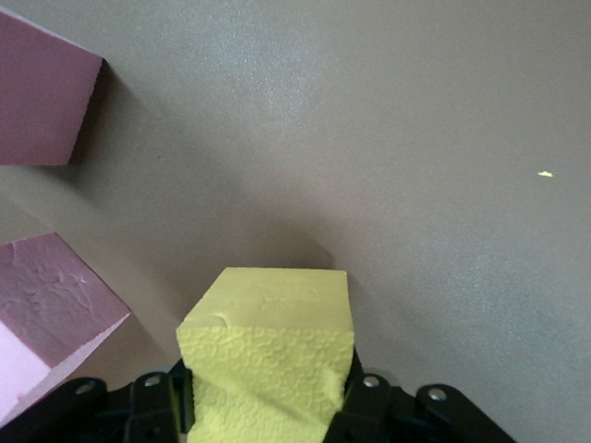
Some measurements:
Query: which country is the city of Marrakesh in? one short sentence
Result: Marrakesh is in Morocco.
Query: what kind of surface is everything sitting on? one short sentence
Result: It's a plain, greyish-beige surface.
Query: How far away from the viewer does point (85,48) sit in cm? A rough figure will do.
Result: 18
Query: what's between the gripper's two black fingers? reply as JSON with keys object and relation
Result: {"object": "yellow block", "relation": "between the gripper fingers"}
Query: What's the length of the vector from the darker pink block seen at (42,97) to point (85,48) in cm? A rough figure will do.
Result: 4
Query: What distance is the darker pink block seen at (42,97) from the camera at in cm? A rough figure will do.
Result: 15
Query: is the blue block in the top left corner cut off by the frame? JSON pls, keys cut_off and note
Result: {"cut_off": true, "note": "the block in the top left is pink, not blue"}
